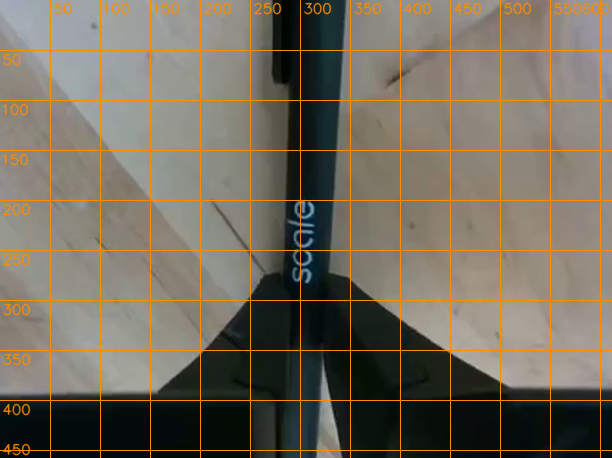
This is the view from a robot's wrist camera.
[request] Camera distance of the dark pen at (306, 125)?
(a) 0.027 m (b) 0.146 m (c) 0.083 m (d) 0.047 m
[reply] (c)
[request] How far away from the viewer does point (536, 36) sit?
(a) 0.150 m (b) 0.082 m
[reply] (b)
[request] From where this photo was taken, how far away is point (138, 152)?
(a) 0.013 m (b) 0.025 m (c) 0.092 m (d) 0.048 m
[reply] (c)
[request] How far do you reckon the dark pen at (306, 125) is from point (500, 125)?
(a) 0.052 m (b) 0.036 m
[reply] (b)
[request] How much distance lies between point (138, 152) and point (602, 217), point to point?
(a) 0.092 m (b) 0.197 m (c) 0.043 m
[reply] (a)
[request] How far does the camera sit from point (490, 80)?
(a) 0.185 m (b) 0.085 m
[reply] (b)
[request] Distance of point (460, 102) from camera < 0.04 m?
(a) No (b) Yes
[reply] (a)
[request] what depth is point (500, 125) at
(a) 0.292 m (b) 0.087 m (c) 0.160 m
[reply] (b)
